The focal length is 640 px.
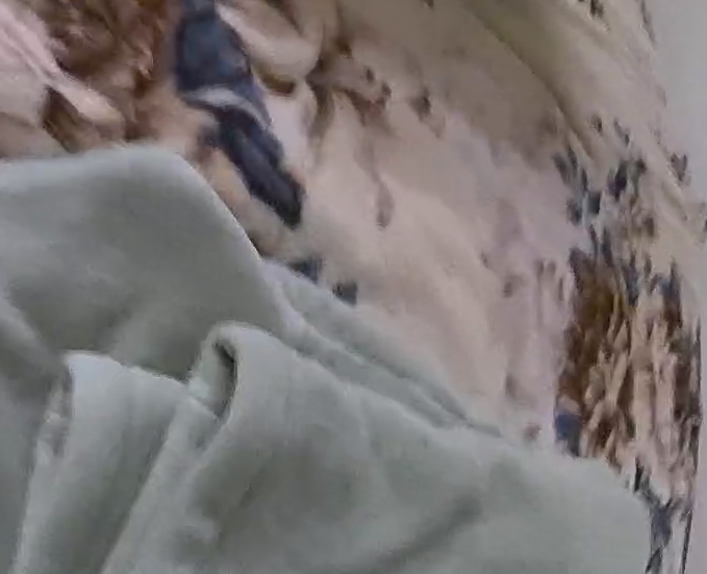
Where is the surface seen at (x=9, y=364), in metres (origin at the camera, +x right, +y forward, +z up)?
(-0.095, 0.158, -0.019)

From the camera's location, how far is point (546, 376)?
1.276 feet

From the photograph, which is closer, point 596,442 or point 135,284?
point 135,284

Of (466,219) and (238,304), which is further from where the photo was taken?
(466,219)

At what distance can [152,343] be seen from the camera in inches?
7.52

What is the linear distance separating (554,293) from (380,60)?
18.4 cm

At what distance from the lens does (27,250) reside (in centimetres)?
16.5

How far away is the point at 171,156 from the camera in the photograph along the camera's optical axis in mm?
195

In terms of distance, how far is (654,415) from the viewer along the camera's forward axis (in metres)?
0.527

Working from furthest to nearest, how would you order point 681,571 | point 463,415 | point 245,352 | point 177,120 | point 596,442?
point 681,571 > point 596,442 > point 463,415 > point 177,120 > point 245,352

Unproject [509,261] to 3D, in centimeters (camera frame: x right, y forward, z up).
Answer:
(9.5, 38.0, 1.8)

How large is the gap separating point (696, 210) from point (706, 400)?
231 millimetres

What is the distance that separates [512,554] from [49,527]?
0.612 feet

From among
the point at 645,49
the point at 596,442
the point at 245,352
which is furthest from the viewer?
the point at 645,49

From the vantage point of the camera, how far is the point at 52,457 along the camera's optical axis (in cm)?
15.7

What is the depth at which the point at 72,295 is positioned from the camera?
0.173 metres

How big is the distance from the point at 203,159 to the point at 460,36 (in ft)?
0.773

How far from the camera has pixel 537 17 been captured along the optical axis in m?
0.503

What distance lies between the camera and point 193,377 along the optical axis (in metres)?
0.185

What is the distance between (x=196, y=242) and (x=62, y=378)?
0.062 meters

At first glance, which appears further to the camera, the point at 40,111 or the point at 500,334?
the point at 500,334

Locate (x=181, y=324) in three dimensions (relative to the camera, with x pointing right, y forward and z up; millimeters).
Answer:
(-55, 198, -12)
